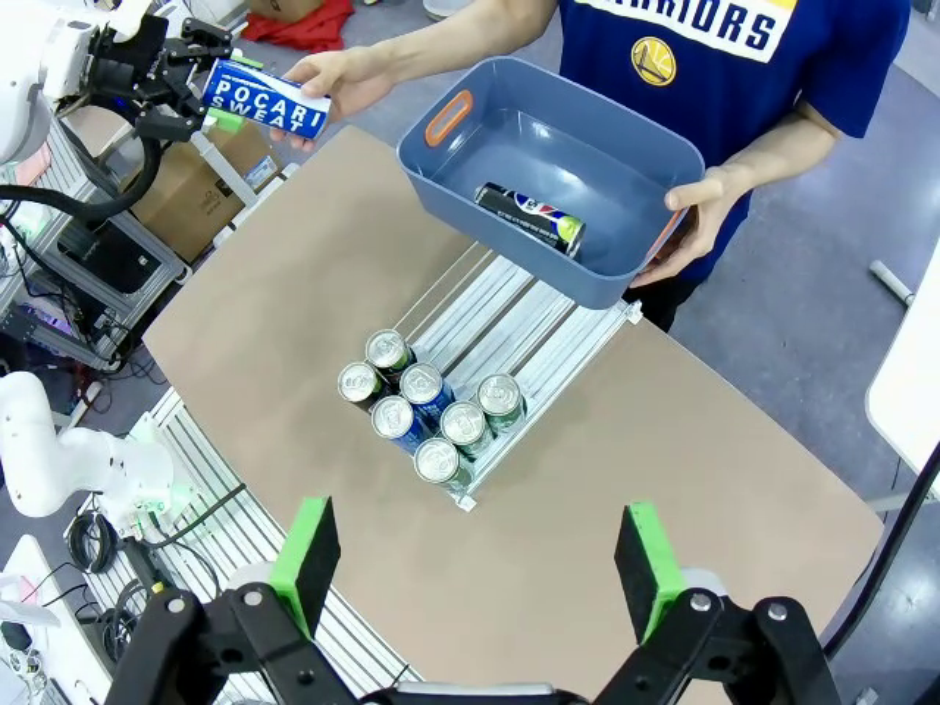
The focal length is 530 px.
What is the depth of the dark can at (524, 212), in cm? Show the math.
Actual size ≈ 12.0 cm
Edge pixels: (477, 189), (581, 241)
Size in pixels = sqrt((581 - 477)^2 + (241 - 189)^2) = 116 px
Depth = focal length * actual size / size in pixels = 530 * 12.0 / 116 = 54.8 cm
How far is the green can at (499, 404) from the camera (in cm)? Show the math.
Actual size ≈ 4.7 cm
Edge pixels: (483, 412), (520, 394)
Size in pixels = sqrt((520 - 483)^2 + (412 - 394)^2) = 41 px
Depth = focal length * actual size / size in pixels = 530 * 4.7 / 41 = 60.8 cm
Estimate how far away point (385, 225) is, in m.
0.876
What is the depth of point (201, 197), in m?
1.848
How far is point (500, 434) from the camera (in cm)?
71.8
